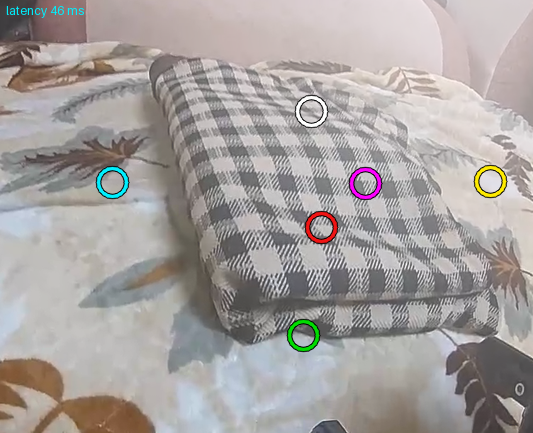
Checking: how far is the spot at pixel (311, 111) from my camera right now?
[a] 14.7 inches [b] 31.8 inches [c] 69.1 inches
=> [a] 14.7 inches
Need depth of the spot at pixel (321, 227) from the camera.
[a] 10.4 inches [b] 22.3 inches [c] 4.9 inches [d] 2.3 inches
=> [a] 10.4 inches
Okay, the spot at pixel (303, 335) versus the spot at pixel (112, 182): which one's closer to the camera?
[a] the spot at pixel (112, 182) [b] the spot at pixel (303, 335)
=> [b] the spot at pixel (303, 335)
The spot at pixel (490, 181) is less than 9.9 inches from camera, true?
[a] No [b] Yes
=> [a] No
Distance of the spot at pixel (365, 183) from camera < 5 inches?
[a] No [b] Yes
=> [a] No
